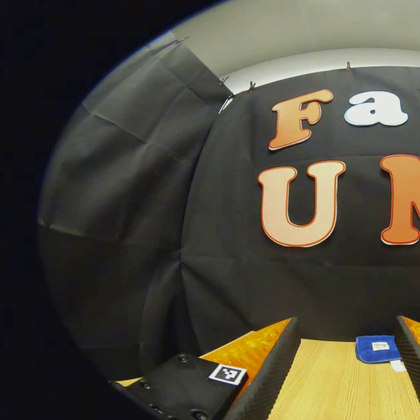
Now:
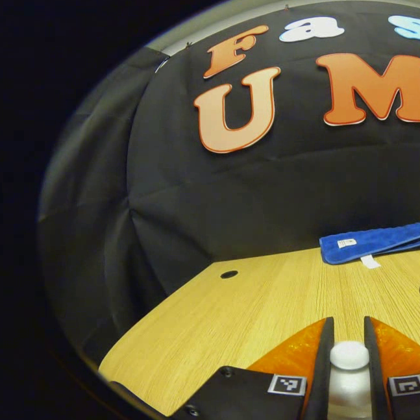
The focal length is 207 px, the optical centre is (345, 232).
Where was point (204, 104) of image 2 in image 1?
[268, 183]
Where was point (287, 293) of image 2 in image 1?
[322, 385]
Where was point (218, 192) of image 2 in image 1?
[271, 278]
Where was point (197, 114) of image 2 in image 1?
[260, 192]
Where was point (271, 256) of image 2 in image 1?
[309, 341]
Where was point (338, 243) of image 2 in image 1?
[372, 345]
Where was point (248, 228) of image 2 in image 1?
[293, 315]
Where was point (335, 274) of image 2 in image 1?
[366, 372]
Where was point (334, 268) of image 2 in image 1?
[365, 366]
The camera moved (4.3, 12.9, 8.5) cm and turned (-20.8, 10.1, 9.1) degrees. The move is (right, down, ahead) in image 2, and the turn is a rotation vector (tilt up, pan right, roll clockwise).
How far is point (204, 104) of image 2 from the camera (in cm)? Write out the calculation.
Match in image 1: (268, 183)
Lens distortion: too large to triangulate
Estimated depth ≈ 43.9 cm
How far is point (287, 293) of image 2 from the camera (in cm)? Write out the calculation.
Match in image 1: (322, 385)
Lens distortion: too large to triangulate
Estimated depth ≈ 40.1 cm
